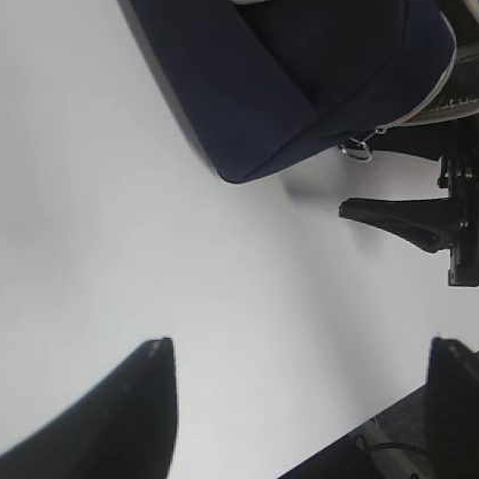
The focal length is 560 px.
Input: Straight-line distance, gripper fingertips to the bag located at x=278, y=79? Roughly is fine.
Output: roughly 8 inches
